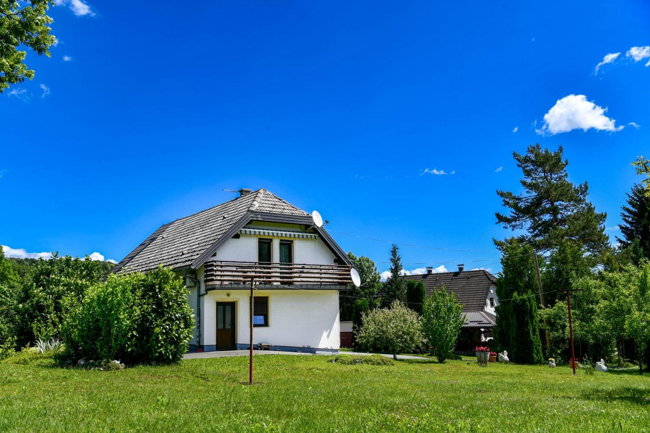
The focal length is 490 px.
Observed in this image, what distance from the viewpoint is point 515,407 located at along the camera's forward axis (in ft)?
30.6

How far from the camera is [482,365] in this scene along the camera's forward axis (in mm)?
22484

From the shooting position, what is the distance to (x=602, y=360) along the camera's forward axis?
2828cm

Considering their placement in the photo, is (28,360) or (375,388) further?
(28,360)

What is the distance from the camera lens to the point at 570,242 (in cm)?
3844

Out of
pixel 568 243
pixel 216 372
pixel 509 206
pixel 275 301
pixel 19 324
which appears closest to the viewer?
pixel 216 372

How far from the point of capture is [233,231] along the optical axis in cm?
2408

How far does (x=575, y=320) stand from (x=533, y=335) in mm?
2718

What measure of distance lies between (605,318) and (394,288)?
62.1 ft

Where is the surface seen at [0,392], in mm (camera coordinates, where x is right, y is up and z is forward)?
(-6533, -3540, 9891)

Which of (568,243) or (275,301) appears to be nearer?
(275,301)

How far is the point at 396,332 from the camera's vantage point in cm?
2342

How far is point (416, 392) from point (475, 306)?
120 ft

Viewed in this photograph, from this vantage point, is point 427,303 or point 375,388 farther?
point 427,303

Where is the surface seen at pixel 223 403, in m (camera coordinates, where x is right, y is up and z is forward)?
(-1.91, -3.51, 9.22)

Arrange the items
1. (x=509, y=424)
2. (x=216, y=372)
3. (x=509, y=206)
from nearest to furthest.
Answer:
(x=509, y=424)
(x=216, y=372)
(x=509, y=206)

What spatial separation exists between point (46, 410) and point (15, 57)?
10560 mm

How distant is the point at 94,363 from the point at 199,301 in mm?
8591

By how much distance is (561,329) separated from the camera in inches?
1207

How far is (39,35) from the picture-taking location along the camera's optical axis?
568 inches

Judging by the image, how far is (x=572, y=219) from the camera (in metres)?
39.9

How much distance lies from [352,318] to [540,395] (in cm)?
3075

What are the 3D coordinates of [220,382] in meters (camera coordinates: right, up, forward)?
(-2.67, -4.22, 12.49)
